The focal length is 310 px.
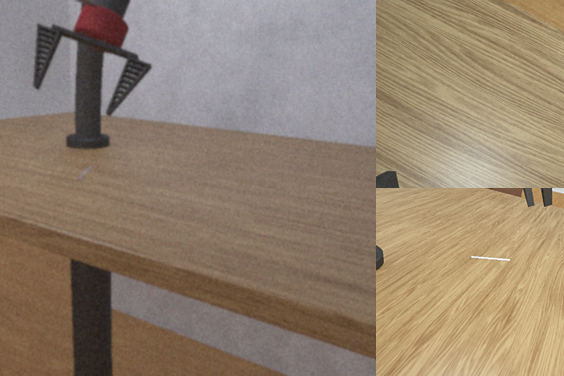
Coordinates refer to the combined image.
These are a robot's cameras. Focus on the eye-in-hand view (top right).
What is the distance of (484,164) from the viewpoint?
0.796ft

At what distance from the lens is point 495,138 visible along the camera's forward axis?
247mm

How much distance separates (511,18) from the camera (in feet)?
0.882

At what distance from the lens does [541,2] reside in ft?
3.291
